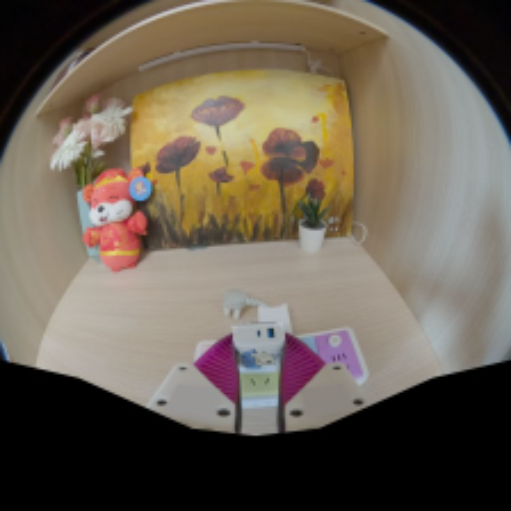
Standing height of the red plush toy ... 208 mm
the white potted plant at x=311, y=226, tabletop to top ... 124 mm
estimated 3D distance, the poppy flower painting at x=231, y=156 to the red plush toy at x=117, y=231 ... 290 mm
